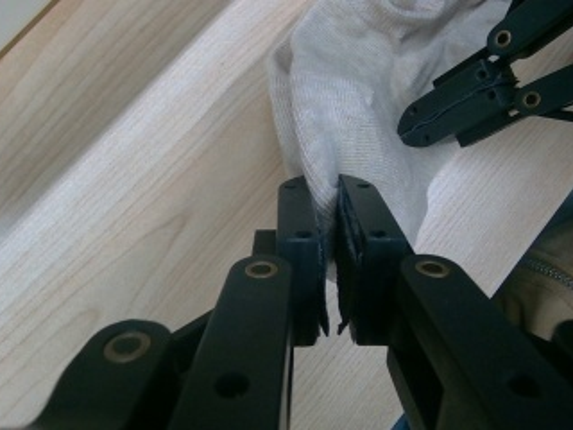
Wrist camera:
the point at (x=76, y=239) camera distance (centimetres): 14.7
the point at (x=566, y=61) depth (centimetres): 18.2
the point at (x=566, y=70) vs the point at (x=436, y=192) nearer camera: point at (x=566, y=70)
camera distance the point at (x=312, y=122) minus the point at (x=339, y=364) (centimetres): -4.4
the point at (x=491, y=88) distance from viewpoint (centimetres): 12.3
